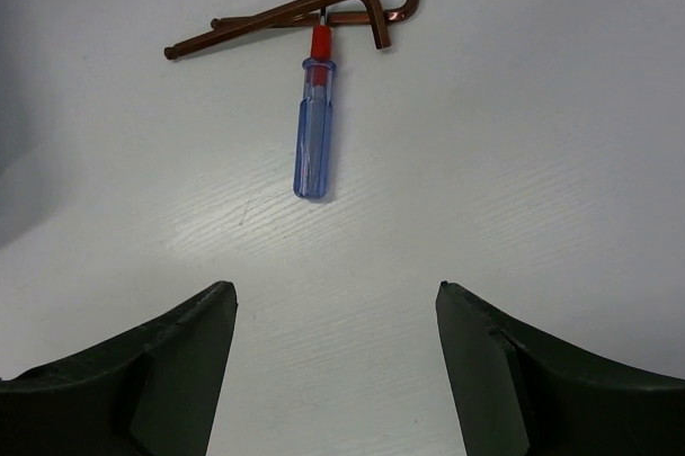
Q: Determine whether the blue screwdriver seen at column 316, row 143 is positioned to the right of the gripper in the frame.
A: no
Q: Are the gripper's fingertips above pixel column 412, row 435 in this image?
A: Yes.
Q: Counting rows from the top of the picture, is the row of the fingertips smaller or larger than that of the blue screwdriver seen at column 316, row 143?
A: The row number is larger for the fingertips.
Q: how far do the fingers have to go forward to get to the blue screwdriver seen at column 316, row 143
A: 157 mm ahead.
